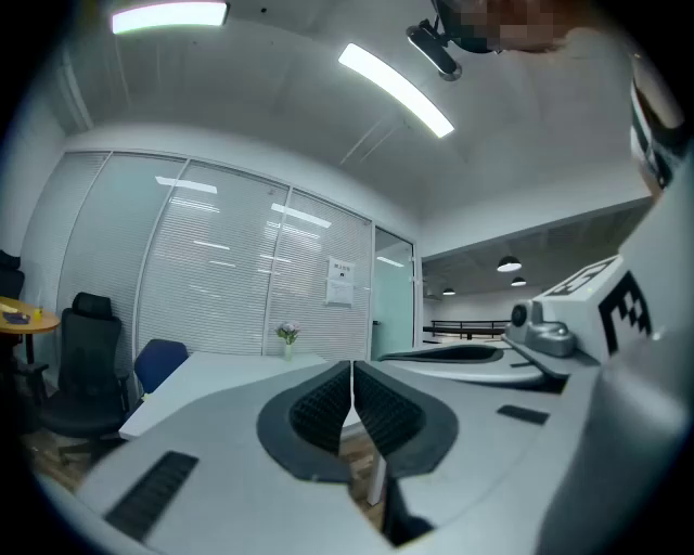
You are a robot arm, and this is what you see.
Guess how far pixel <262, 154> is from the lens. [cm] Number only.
138.8
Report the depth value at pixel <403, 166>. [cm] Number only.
238.0
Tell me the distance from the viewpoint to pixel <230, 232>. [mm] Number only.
1173
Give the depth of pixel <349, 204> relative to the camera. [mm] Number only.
1914
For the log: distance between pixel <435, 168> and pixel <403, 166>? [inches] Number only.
21.8
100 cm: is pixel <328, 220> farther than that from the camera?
yes
